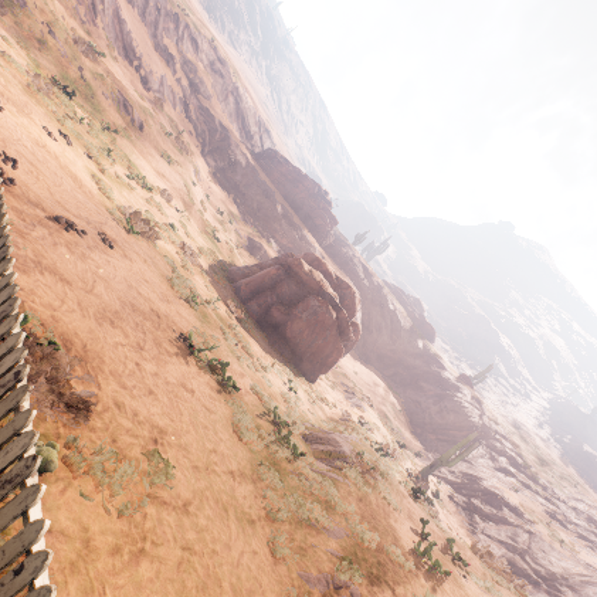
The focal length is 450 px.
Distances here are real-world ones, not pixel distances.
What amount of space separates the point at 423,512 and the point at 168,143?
2840 cm

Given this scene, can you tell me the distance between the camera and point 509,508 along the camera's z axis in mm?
33429

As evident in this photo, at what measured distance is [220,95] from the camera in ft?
177

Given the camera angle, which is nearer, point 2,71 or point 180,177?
point 2,71

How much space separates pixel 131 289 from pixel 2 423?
610 centimetres

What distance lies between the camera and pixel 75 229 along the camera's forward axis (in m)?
10.1

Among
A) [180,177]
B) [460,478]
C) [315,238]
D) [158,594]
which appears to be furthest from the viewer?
[315,238]

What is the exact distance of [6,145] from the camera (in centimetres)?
1100

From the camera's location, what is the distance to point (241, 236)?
42.5 meters

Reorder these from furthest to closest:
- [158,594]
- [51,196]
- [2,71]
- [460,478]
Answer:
[460,478], [2,71], [51,196], [158,594]

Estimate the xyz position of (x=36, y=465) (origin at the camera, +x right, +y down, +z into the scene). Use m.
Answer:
(-1.98, 1.27, 3.46)

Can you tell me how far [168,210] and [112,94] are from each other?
9042mm

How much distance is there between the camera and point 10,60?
16596mm

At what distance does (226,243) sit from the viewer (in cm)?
3209

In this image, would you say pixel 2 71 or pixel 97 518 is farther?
pixel 2 71

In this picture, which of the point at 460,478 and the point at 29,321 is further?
the point at 460,478

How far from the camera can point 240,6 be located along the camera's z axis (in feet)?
255

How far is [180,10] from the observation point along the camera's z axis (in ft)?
167

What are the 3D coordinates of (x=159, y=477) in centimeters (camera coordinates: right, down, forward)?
(-188, 244, 614)

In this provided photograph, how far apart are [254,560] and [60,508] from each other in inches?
139

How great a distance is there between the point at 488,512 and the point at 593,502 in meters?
22.9

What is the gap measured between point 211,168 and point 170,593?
1713 inches

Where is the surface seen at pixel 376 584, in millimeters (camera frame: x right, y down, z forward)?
(1457, 5340, 8206)
